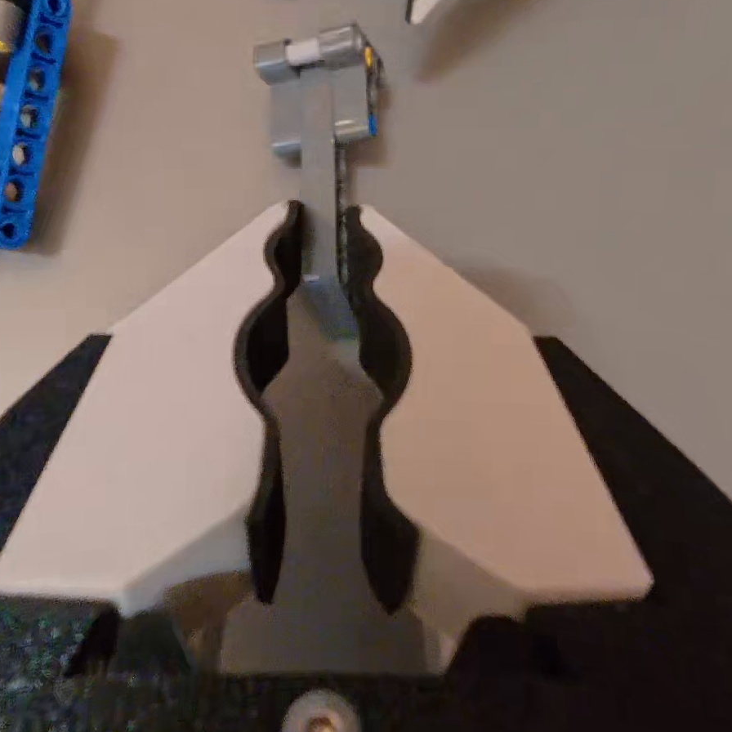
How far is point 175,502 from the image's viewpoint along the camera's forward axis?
7.4 centimetres

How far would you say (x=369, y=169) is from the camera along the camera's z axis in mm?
163

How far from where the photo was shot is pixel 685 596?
0.227 ft

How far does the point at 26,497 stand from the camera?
7.3cm

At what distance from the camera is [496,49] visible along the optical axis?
173 millimetres

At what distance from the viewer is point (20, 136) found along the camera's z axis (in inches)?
4.95

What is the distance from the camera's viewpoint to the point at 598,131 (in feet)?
0.587

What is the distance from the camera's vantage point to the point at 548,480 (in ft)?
0.259

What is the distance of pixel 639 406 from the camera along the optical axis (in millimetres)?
178
